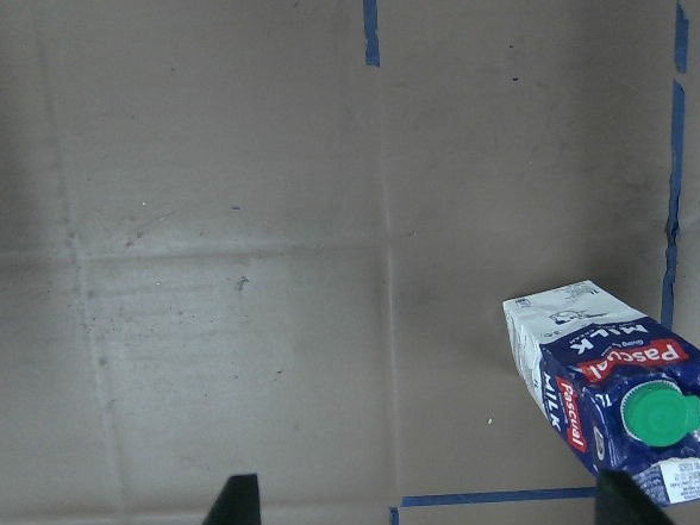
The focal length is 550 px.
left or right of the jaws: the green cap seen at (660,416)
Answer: right
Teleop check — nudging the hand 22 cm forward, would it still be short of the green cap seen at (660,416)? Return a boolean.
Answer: False
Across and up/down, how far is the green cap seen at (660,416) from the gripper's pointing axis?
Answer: 12.6 cm to the right; 2.1 cm down
